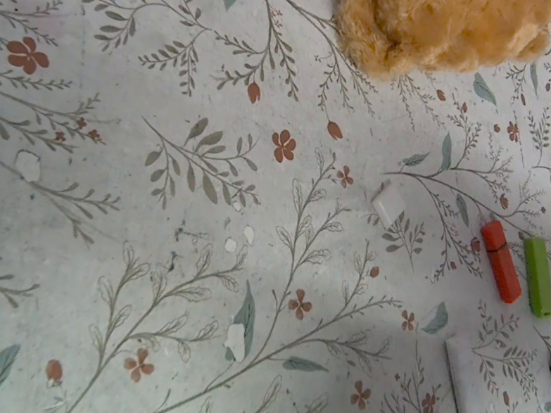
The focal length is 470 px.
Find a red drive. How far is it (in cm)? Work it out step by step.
Location: (499, 271)
Edges: (489, 221), (514, 302)
Size in pixels = sqrt((514 - 489)**2 + (302 - 221)**2) = 85 px
Actual size ~ 5.7 cm
Distance = focal length * actual size / size in pixels = 470 * 5.7 / 85 = 31.5 cm
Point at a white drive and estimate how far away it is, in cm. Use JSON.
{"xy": [464, 383], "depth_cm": 30.2}
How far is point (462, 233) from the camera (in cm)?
32.7
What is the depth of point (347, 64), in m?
0.290
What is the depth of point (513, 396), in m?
0.332
